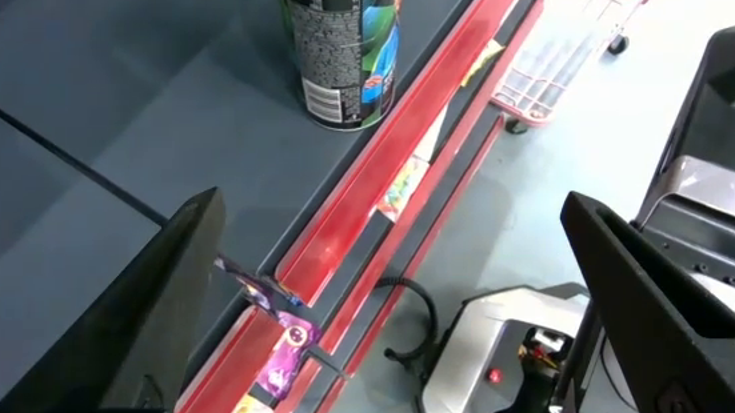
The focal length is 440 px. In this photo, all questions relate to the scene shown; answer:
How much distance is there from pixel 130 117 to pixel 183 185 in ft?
0.22

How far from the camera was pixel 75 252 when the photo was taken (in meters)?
0.25

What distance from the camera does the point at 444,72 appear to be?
0.34 meters

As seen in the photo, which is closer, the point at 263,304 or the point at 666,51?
the point at 263,304

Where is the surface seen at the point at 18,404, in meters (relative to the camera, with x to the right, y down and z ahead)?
(-0.052, 0.029, 0.063)

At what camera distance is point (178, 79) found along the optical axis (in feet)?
1.01

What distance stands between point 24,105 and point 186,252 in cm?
28.8

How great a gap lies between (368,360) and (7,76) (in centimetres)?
93.6

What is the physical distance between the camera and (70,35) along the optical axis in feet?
1.05

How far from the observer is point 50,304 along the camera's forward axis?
241 mm

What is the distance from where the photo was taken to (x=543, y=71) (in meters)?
1.48

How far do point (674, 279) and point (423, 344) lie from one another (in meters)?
1.06

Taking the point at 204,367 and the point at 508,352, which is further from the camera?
the point at 508,352

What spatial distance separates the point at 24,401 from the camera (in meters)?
0.06

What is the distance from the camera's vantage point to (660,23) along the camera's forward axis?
1.68m

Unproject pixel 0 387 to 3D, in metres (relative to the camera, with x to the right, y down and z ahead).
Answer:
(-0.193, 0.095, 0.223)

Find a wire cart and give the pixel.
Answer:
[564,44]

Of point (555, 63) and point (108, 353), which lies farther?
point (555, 63)
